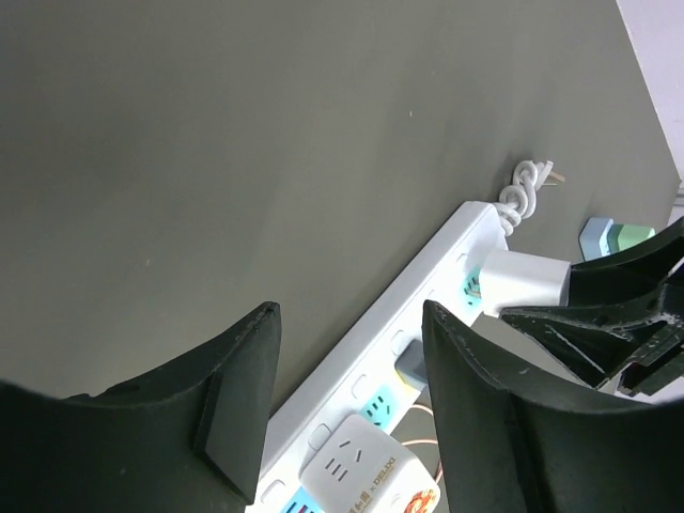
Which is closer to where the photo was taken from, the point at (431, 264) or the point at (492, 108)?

the point at (431, 264)

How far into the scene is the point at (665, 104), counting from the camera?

632 mm

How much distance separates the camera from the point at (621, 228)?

527 mm

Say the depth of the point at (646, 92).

602 mm

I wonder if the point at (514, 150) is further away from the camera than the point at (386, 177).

yep

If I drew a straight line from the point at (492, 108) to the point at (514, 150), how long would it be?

56 mm

